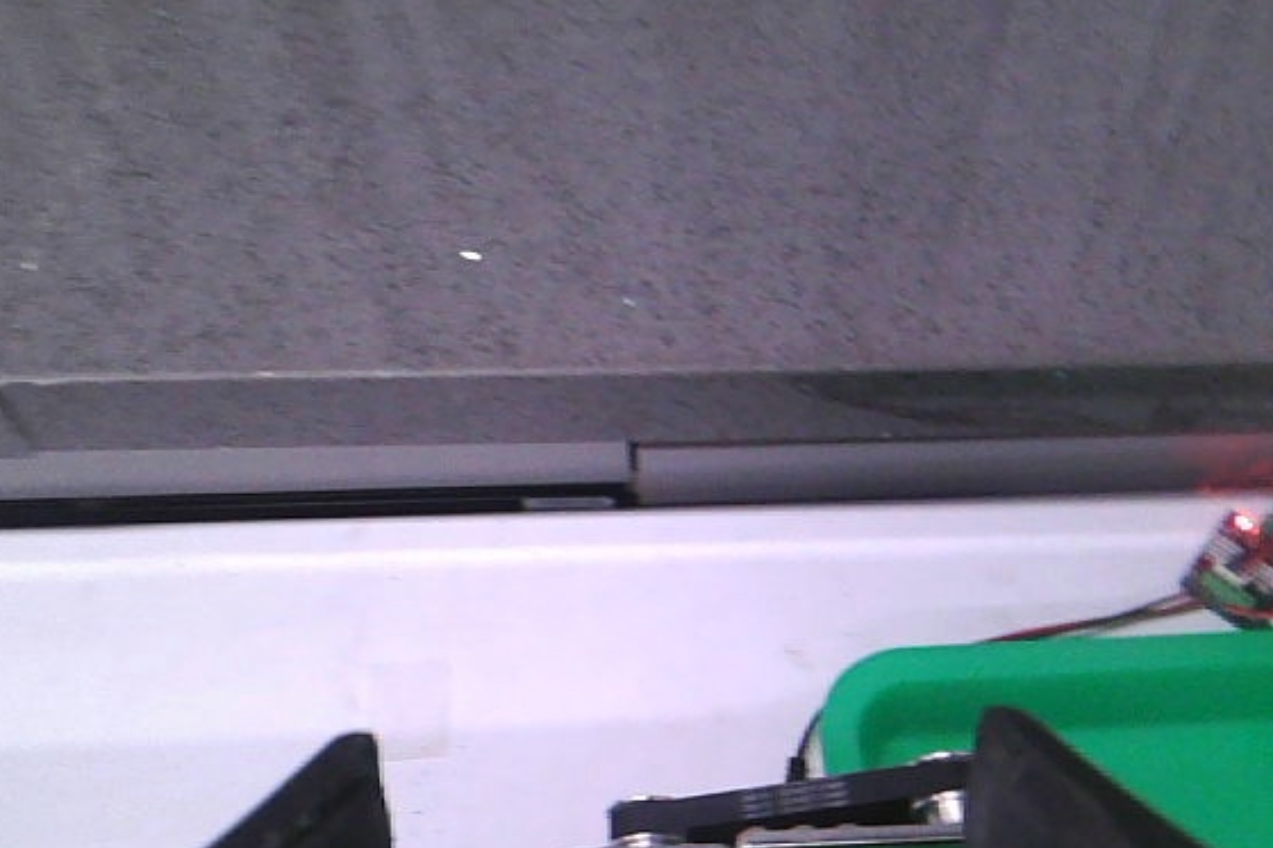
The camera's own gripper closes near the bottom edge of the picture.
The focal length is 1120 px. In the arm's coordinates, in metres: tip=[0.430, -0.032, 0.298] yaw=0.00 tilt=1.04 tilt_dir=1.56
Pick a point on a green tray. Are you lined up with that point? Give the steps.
Green tray: pixel (1258, 737)
Spot straight below the gripper: below the image
Offset right in the image: about 0.213 m
Offset up in the image: about 0.144 m
Image right, in the arm's axes = (cos(yaw), sin(yaw)) = (cos(0.00), sin(0.00)) = (1.000, 0.000)
Image up, in the arm's axes = (-sin(yaw), cos(yaw)) = (0.000, 1.000)
Move = offset right * image right + offset up * image up = 0.213 * (1.000, 0.000) + 0.144 * (0.000, 1.000) = (0.213, 0.144) m
Goal = tip + move = (0.430, -0.032) + (0.213, 0.144) = (0.643, 0.112) m
Length of the move = sqrt(0.213^2 + 0.144^2) = 0.257 m
Lined up (within 0.02 m)? 0.257 >= 0.02, so no
